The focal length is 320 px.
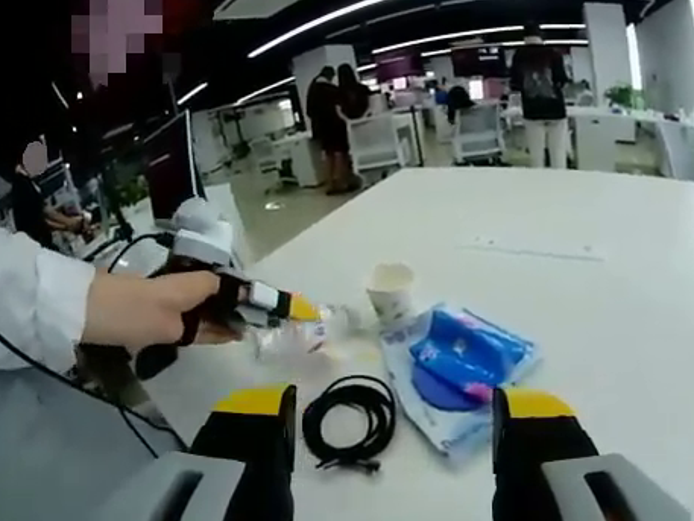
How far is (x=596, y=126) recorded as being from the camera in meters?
2.087

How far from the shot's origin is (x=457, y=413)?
11.73 inches

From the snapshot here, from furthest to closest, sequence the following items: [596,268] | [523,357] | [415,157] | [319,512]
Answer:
[415,157]
[596,268]
[523,357]
[319,512]

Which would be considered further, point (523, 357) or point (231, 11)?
point (231, 11)

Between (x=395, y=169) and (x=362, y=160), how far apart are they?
0.387 meters

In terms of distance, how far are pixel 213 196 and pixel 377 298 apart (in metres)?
2.010

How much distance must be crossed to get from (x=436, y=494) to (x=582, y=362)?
232mm

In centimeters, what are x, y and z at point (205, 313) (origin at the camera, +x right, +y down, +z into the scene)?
(-15.4, 5.8, 32.1)

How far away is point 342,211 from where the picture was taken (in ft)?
3.206

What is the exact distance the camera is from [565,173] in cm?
85.3

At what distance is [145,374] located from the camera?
47.7 cm

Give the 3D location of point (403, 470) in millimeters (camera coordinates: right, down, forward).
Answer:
(48, 208, 264)

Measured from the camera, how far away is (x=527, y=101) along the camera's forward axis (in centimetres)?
211.9

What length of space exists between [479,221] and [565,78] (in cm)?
226.4

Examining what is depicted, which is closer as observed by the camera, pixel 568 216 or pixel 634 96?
pixel 568 216

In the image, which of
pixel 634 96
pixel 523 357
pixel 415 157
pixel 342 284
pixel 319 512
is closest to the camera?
pixel 319 512

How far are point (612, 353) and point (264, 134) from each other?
19.685 feet

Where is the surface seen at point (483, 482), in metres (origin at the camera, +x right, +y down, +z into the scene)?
(0.118, 0.209, 0.225)

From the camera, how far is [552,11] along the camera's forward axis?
3467 mm

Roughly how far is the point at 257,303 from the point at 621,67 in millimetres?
5969

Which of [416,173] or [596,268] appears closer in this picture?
[596,268]

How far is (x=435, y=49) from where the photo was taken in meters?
4.797

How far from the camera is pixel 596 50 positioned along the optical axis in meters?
3.084
